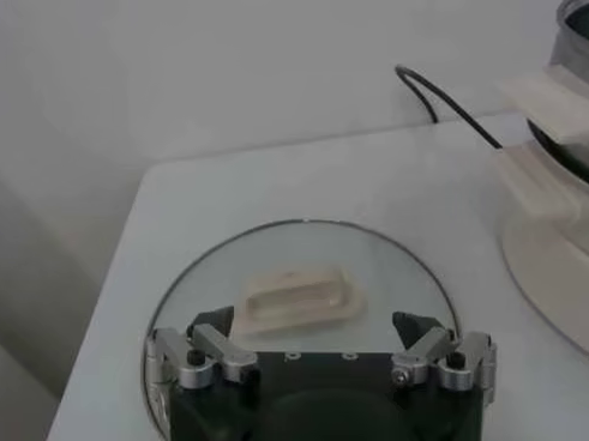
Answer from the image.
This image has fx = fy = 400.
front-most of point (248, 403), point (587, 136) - point (248, 403)
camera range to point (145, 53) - 498 mm
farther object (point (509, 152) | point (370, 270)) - point (370, 270)
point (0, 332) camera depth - 794 mm
